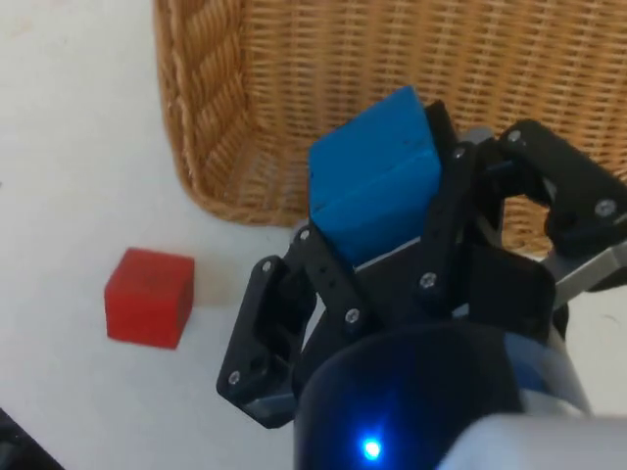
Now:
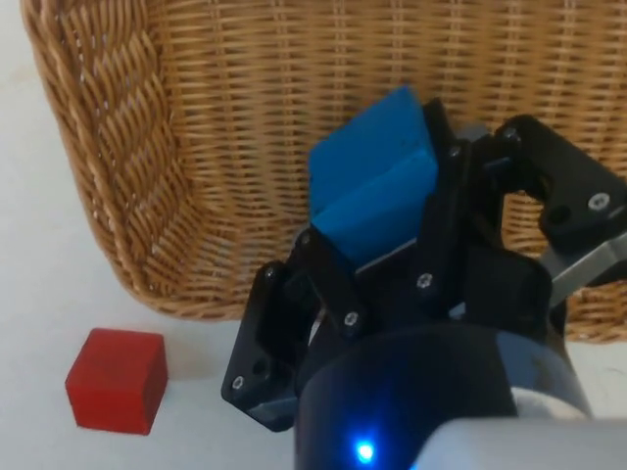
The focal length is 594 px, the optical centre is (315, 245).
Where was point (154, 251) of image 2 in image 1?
[212, 156]
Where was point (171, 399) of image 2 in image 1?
[192, 327]
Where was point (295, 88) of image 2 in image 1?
[358, 10]
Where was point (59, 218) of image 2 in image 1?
[113, 131]
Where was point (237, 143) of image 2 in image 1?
[297, 60]
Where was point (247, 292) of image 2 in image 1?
[293, 202]
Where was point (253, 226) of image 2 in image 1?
[298, 146]
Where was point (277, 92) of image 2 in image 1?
[341, 12]
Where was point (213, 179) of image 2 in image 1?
[269, 96]
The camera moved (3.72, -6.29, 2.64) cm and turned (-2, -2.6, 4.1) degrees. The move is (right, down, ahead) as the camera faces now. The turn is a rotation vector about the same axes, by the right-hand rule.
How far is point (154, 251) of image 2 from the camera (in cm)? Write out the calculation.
Match in image 1: (212, 156)
Lens distortion: small
Corrected for the turn = (212, 156) rotated by (2, 2.6, -4.1) degrees = (232, 142)
Parallax in y = 142 - 251 = -109 px
Pixels from centre = 142 - 245 = -103 px
Depth = (focal length * move down - pixels from centre * move ahead) / parallax = (594 * (-6.29) - (-103) * 2.64) / (-109) = (-3736.26 - (-271.92)) / (-109) = -3464.34 / (-109) = 31.8 cm
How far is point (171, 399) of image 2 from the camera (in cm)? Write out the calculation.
Match in image 1: (192, 327)
Lens distortion: small
Corrected for the turn = (192, 327) rotated by (2, 2.6, -4.1) degrees = (226, 313)
Parallax in y = 313 - 399 = -86 px
Pixels from centre = 313 - 245 = 68 px
Depth = (focal length * move down - pixels from centre * move ahead) / parallax = (594 * (-6.29) - 68 * 2.64) / (-86) = (-3736.26 - 179.52) / (-86) = -3915.78 / (-86) = 45.5 cm
